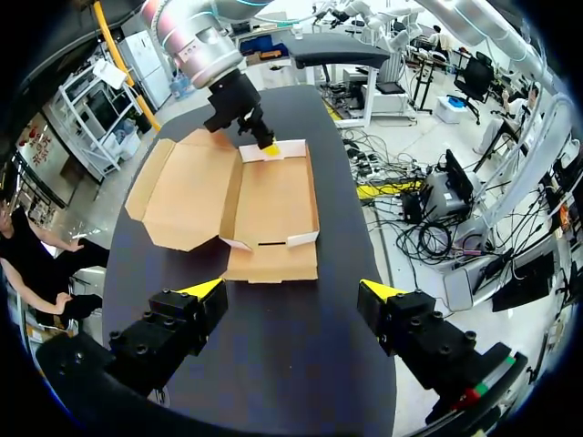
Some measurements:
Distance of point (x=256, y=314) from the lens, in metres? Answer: 0.270 metres or so.
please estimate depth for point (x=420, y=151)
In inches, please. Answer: 54.5 inches from the camera.
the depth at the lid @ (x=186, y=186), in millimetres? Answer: It's 285 millimetres away.
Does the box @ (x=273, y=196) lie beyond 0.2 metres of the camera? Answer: Yes
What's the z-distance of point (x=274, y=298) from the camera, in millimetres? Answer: Point (x=274, y=298) sits about 280 millimetres away.
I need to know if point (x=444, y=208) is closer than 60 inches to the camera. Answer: Yes
